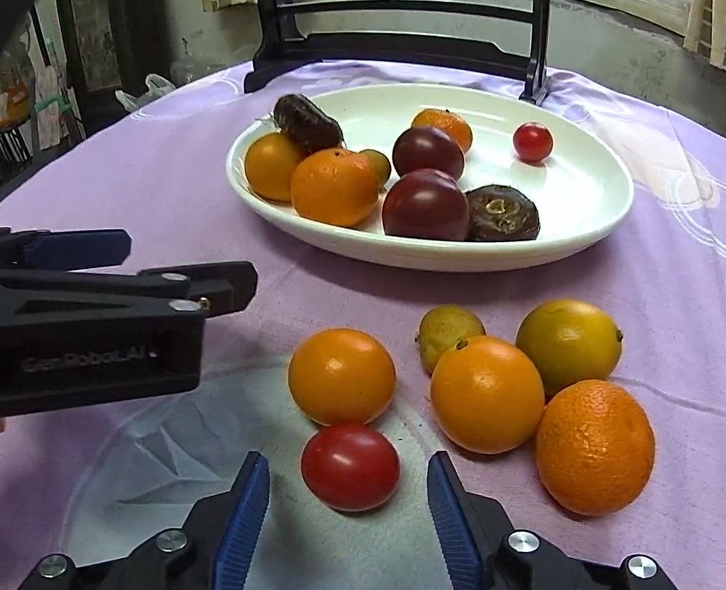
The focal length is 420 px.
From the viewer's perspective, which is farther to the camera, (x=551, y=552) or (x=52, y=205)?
(x=52, y=205)

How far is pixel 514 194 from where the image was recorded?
7.58 inches

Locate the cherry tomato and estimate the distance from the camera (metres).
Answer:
(350, 466), 0.113 metres

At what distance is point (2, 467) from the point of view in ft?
0.424

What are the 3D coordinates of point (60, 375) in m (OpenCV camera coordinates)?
(-0.062, 0.014, 0.068)

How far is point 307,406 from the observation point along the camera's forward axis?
0.442 feet

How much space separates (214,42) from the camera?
125.2 centimetres

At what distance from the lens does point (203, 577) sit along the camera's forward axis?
0.059 metres

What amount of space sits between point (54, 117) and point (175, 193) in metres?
1.742

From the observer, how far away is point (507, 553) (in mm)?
66

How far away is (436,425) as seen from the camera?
0.143 metres

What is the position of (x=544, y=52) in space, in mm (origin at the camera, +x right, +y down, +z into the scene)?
(189, -263, 358)

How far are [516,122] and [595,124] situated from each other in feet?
0.371

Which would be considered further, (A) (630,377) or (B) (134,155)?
(B) (134,155)

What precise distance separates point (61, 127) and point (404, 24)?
147.0cm

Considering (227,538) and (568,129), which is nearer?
(227,538)

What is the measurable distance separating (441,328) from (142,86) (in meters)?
1.607

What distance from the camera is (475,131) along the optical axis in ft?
1.027
